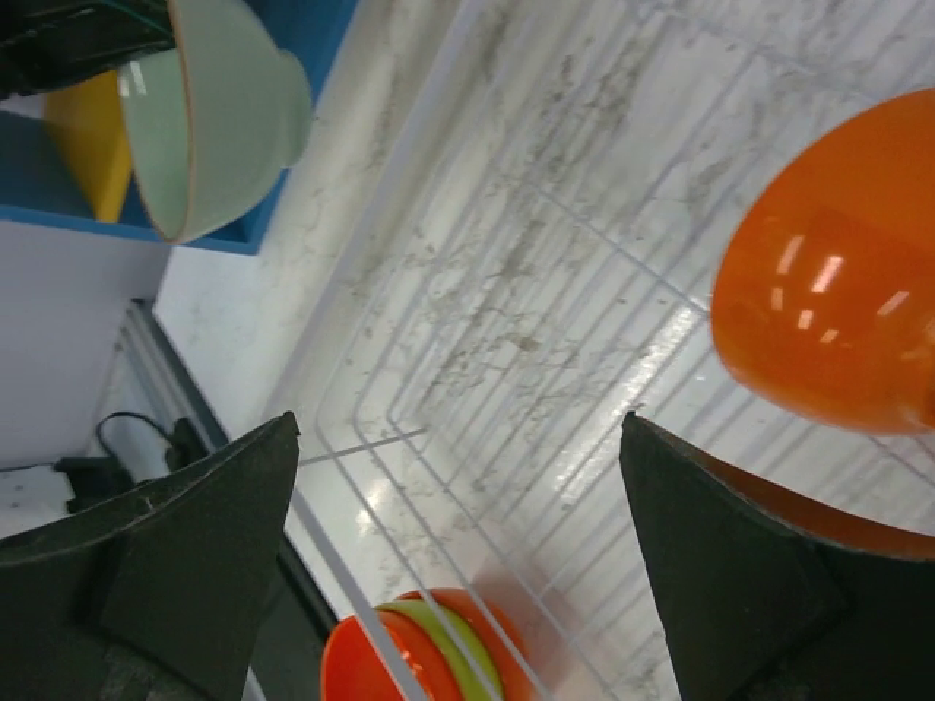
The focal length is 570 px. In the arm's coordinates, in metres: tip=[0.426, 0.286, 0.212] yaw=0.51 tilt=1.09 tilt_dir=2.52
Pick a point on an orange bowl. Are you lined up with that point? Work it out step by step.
Orange bowl: at (355, 675)
Where the gripper would land if lowered straight down: (691, 410)
Gap right in the image: about -0.176 m
Gap up in the image: about -0.159 m
Image right, in the arm's axes = (cos(yaw), sin(yaw)) = (cos(0.51), sin(0.51)) = (0.873, 0.488)
Image up, in the arm's axes = (-sin(yaw), cos(yaw)) = (-0.488, 0.873)
Move = gap right * image right + gap up * image up = -0.176 * (0.873, 0.488) + (-0.159) * (-0.488, 0.873) = (-0.076, -0.225) m
Goal = tip + move = (0.426, 0.286) + (-0.076, -0.225) = (0.350, 0.061) m
Distance to move = sqrt((-0.076)^2 + (-0.225)^2) = 0.237 m
Lined up (within 0.02 m)? 0.237 >= 0.02, so no
